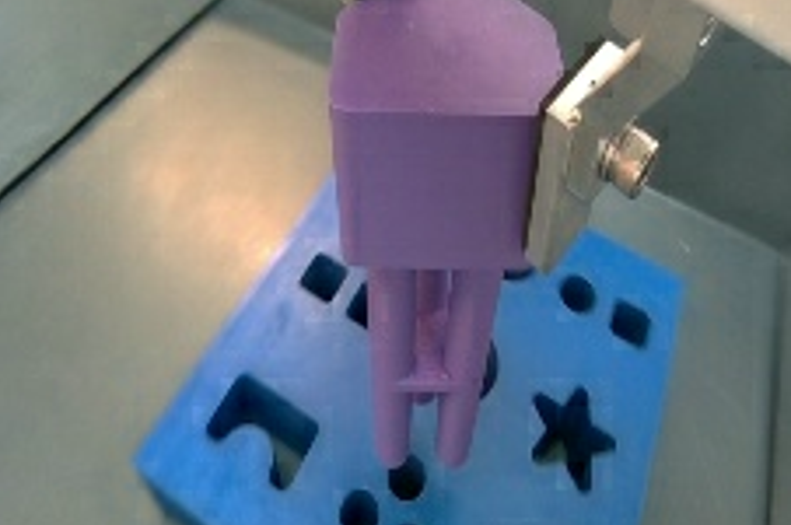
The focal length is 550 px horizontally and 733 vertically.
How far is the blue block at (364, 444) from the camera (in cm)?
27.2
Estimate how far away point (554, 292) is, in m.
0.33
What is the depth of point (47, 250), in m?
0.38
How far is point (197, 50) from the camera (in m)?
0.50
